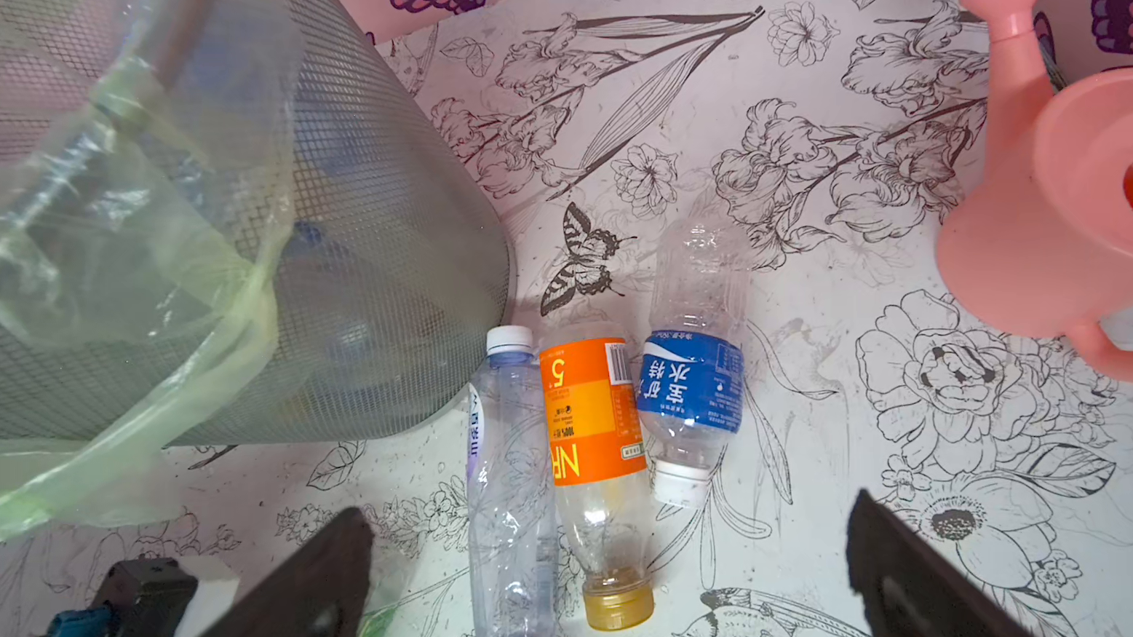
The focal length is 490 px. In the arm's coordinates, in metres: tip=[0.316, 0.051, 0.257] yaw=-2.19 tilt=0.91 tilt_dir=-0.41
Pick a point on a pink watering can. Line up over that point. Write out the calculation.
Pink watering can: at (1131, 191)
Where the gripper would land: (708, 508)
Error right in the image ≈ 0.205 m
Error up in the image ≈ 0.125 m
Image right, in the arm's axes = (cos(yaw), sin(yaw)) = (cos(-2.19), sin(-2.19)) = (-0.580, -0.814)
Image up, in the arm's axes = (-sin(yaw), cos(yaw)) = (0.814, -0.580)
Move = error right * image right + error up * image up = 0.205 * (-0.580, -0.814) + 0.125 * (0.814, -0.580) = (-0.017, -0.239) m
Target = tip + move = (0.316, 0.051) + (-0.017, -0.239) = (0.299, -0.188) m
Distance to move = sqrt((-0.017)^2 + (-0.239)^2) = 0.240 m
Lined up before the move (within 0.02 m)? 0.240 >= 0.02, so no
